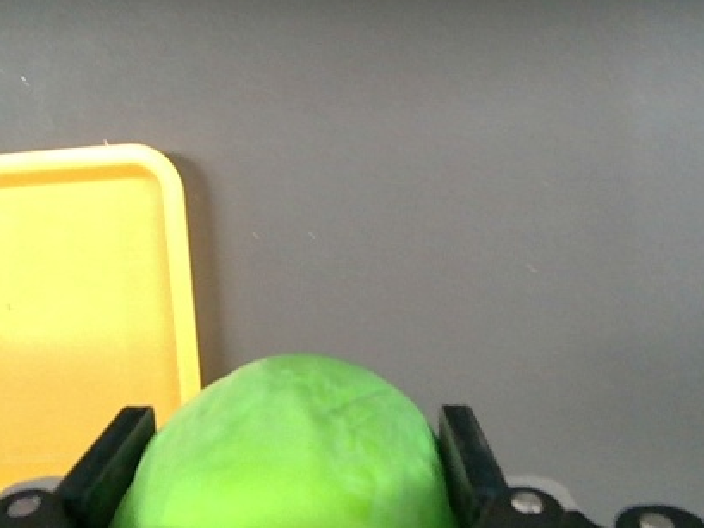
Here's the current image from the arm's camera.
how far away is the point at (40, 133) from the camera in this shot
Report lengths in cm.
50

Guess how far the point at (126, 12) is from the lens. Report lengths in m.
0.48

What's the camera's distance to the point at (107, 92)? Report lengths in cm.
49

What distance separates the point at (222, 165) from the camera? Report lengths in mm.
497

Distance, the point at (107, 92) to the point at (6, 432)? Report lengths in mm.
281

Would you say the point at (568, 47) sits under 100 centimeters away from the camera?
Yes

